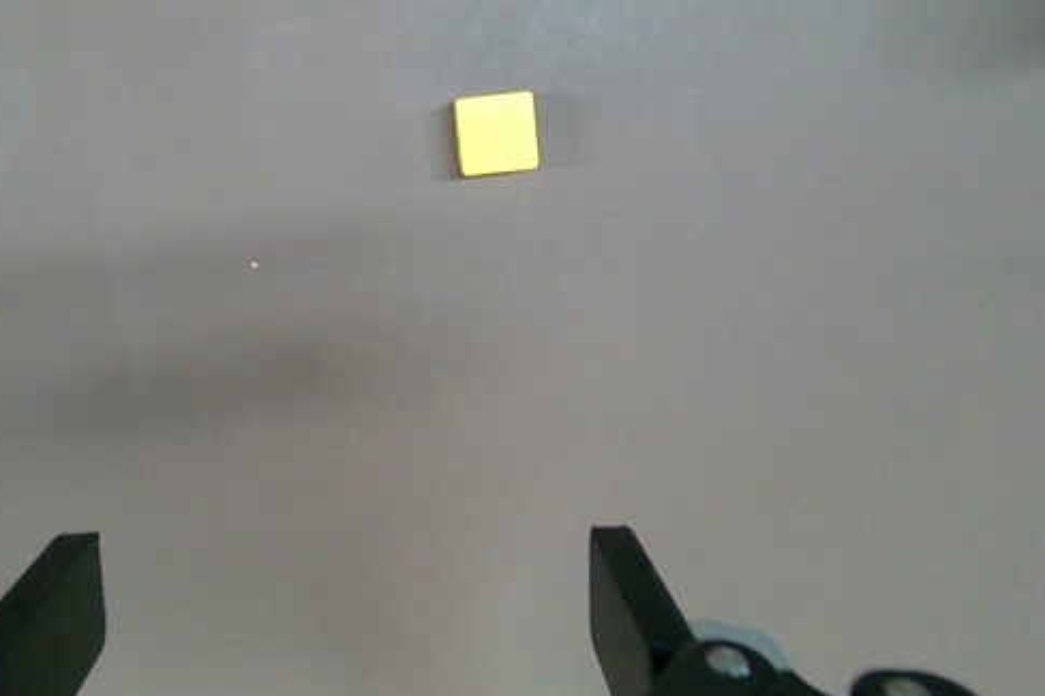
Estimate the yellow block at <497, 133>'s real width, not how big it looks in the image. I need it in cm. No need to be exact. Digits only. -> 5
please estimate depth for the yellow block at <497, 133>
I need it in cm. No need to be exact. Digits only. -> 53
